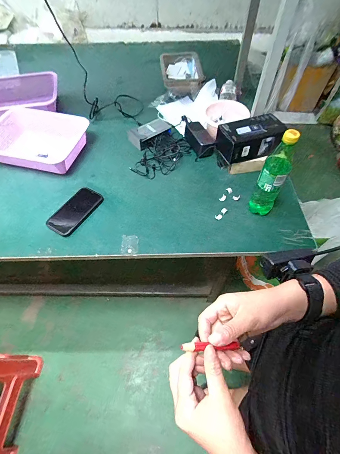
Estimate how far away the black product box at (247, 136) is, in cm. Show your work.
Opposite edges: (215, 145), (287, 128)
Physical size across the view ≈ 22.2 cm
Size in pixels = √((287 - 215)² + (145 - 128)²) = 74 px
Focal length ≈ 250 px
Distance from the camera = focal length · physical size / size in pixels = 250 · 22.2 / 74 = 75.0 cm
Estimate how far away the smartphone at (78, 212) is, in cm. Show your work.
Opposite edges: (94, 191), (54, 231)
Physical size across the view ≈ 16.1 cm
Size in pixels = √((94 - 54)² + (231 - 191)²) = 57 px
Distance from the camera = focal length · physical size / size in pixels = 250 · 16.1 / 57 = 70.6 cm
